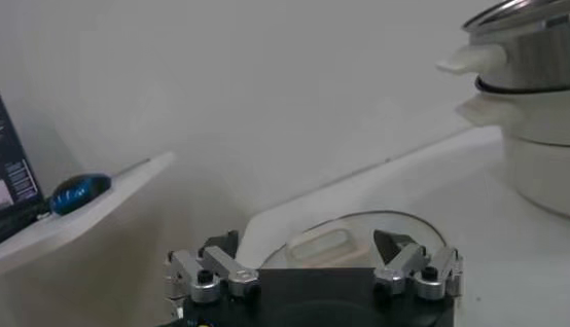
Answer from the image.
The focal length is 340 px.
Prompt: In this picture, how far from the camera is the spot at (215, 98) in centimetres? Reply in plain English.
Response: Roughly 68.0 centimeters from the viewpoint.

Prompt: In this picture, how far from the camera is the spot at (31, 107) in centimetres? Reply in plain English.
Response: Roughly 70.9 centimeters from the viewpoint.

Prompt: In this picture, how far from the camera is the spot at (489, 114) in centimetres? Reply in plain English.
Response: Roughly 34.9 centimeters from the viewpoint.

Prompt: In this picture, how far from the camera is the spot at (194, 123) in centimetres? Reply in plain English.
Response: Roughly 69.8 centimeters from the viewpoint.

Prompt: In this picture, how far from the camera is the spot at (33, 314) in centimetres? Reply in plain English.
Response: Roughly 87.4 centimeters from the viewpoint.

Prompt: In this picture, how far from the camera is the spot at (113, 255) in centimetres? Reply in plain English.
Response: Roughly 80.6 centimeters from the viewpoint.

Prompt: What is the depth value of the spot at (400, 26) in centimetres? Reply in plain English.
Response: Somewhere near 61.7 centimeters.

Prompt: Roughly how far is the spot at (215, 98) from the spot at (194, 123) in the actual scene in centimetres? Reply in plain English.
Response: ~7.0 centimeters

